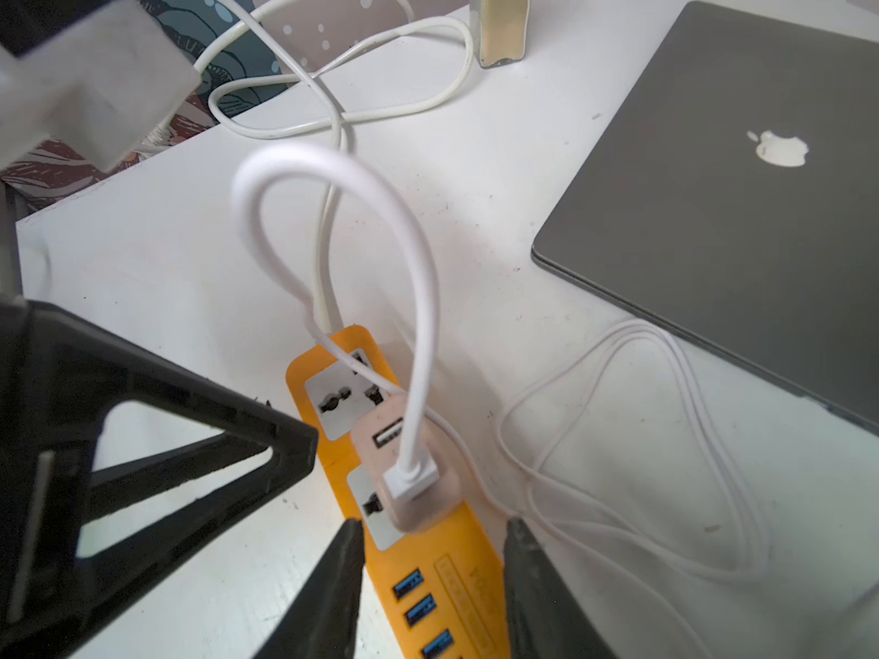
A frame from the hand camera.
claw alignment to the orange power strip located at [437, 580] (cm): right by 0.3; down by 6.1
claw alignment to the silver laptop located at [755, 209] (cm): right by 20.2; up by 4.6
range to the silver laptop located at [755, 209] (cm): 23.0
